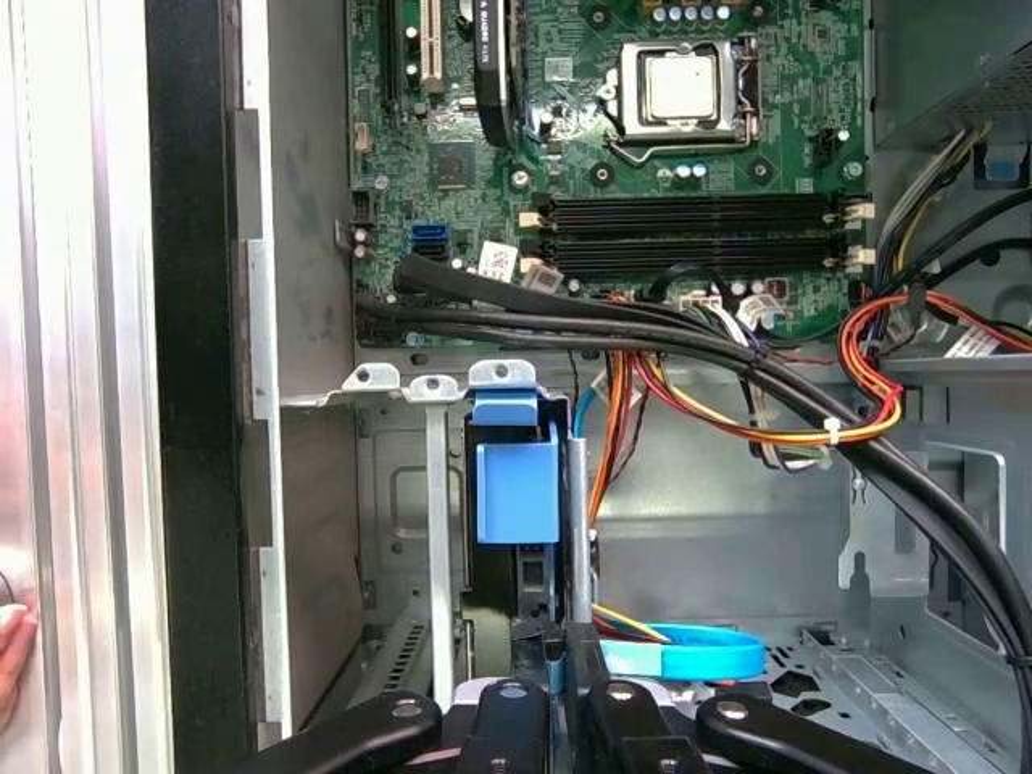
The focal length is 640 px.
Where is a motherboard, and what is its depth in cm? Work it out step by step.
Location: (589, 149)
Edges: (352, 168), (865, 168)
Apparent size = 865 − 352 = 513 px
Actual size ≈ 24.4 cm
Distance from the camera = focal length × actual size / apparent size = 640 × 24.4 / 513 = 30.4 cm
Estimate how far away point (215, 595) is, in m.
0.152
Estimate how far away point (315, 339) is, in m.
0.252
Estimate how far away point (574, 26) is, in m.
0.304
